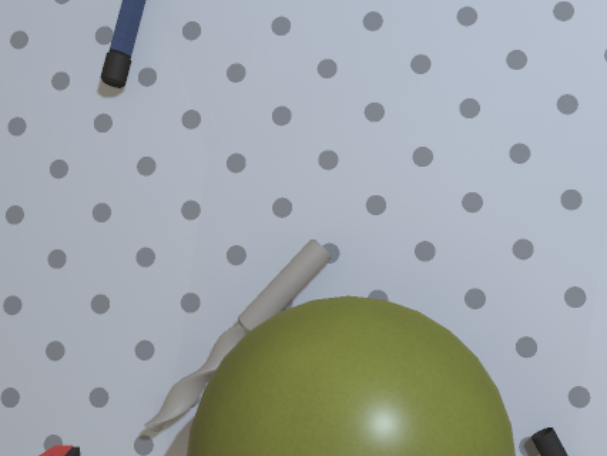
> Tell me the distance from the camera to pixel x=83, y=168. (in mm)
198 mm
> Say the depth of the pencil at x=131, y=7. (in mm)
195 mm
> How much further from the lens than pixel x=220, y=409 is pixel x=297, y=245 (mm)?
63 mm
> Find the distance between pixel x=406, y=342 and the camera. (in mm)
120 mm
> which one is more distant pixel x=564, y=412 or pixel x=193, y=127
pixel x=193, y=127
> Say the depth of pixel x=431, y=204. (in mm)
181 mm
> How far would I have to move to get from pixel x=297, y=245 to the pencil at x=131, y=7 in a straight line (mm)?
87 mm
